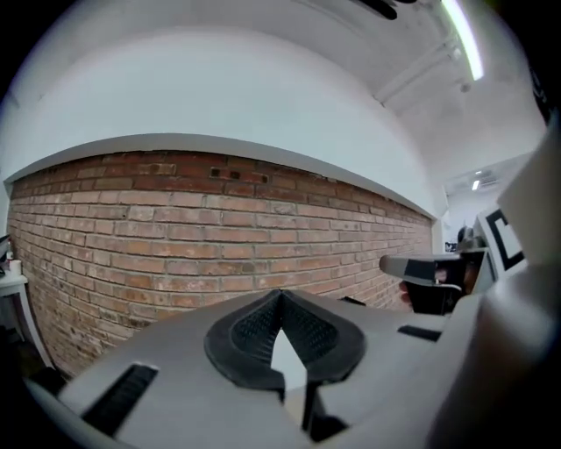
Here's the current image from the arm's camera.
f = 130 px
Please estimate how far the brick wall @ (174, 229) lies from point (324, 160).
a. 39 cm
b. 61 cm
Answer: b.
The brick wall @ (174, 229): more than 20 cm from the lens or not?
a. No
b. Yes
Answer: b.
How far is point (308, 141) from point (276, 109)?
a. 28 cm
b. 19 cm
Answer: b.
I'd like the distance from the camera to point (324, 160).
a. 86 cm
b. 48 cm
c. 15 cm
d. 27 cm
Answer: b.
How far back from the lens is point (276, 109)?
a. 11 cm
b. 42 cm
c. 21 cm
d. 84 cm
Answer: b.
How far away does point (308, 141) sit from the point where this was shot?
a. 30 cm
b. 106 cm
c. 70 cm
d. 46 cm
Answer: d.
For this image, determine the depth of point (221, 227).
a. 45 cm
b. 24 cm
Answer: a.
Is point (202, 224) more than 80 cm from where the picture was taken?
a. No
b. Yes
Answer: a.
